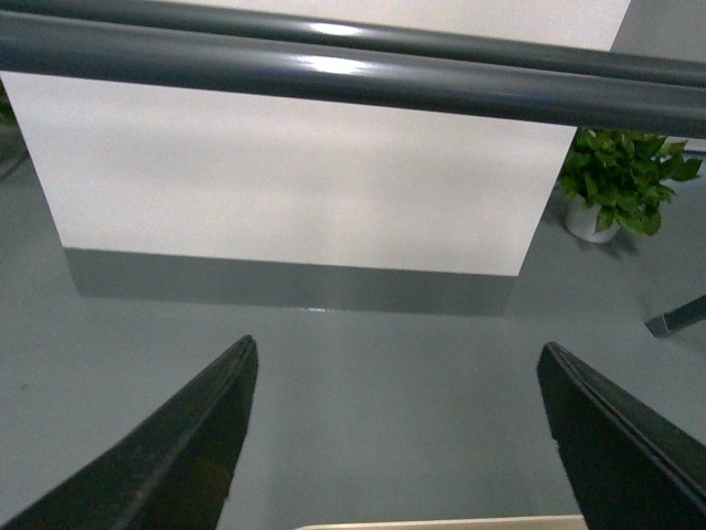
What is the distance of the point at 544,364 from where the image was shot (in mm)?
95

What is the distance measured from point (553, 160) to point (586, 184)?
553mm

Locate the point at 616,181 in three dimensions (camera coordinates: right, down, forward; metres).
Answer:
(0.715, -0.243, 1.184)

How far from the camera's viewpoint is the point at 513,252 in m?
0.858

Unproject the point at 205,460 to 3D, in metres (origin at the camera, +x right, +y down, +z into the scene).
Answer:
(-0.025, 0.033, 0.075)

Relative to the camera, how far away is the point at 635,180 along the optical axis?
1.174 m

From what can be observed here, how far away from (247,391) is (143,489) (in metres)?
0.038

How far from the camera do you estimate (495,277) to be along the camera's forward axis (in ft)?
2.947

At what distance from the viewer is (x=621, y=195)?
1184 millimetres

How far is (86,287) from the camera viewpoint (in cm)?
88.8

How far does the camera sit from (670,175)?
1.242 m

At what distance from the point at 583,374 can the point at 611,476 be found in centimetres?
1.8

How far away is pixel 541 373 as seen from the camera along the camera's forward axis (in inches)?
3.95

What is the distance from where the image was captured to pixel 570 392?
0.086 meters

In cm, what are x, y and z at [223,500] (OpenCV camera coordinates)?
(-2.6, 4.6, 8.7)

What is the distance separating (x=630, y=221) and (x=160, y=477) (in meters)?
1.383
